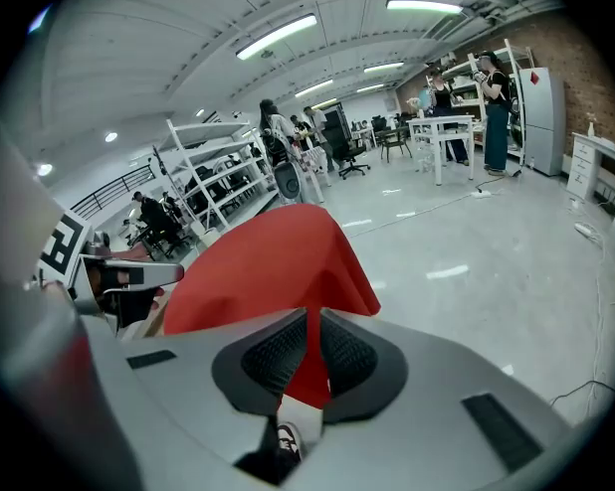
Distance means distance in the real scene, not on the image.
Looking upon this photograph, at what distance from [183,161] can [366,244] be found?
2335 mm

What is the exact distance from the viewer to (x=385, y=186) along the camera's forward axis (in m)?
1.771

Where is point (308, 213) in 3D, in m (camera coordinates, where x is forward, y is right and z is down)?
(0.369, 0.004, -0.081)

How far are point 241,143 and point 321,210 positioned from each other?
2904mm

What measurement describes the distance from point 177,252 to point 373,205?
3068 millimetres

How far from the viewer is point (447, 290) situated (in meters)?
0.596

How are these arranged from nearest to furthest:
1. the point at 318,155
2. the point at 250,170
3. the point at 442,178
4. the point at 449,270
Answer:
the point at 449,270 → the point at 442,178 → the point at 318,155 → the point at 250,170

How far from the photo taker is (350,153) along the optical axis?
2.315 meters

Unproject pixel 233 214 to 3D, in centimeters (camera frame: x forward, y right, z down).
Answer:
(275.7, -146.4, -60.7)

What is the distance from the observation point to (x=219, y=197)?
102.13 inches

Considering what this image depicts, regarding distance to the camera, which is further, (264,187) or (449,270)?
(264,187)

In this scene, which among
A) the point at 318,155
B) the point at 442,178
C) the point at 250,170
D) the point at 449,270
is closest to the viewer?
the point at 449,270

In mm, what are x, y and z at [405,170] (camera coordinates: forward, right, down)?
(1951, 1557, -1192)

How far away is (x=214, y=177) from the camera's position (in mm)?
1762

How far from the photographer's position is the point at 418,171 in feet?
5.799

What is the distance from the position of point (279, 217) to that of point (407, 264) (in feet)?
2.763

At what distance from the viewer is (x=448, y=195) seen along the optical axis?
1112mm

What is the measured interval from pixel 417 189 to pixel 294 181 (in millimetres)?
1438

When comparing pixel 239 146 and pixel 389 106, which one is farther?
pixel 389 106

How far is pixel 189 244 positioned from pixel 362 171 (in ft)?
10.719

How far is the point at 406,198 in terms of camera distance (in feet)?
4.497

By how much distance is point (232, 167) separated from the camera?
2.180 meters

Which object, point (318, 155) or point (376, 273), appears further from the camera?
point (318, 155)
